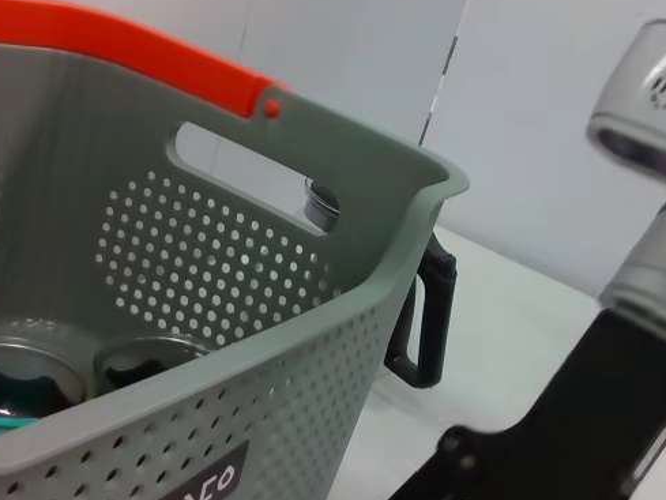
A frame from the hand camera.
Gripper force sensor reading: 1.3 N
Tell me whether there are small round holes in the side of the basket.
Yes, the basket's side has many small round holes.

Taking 74 centimeters as the threshold, is point (x=204, y=269) beyond it from the camera?
no

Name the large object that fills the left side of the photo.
A grey plastic basket

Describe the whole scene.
A grey perforated plastic basket with an orange-red handle stands on a white surface, with some clear round items inside it. A black handle shows behind the basket, against a pale wall. Part of a black and grey device, likely the gripper, is at the right edge.

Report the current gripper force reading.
The gripper force sensor reads 1.3 N.

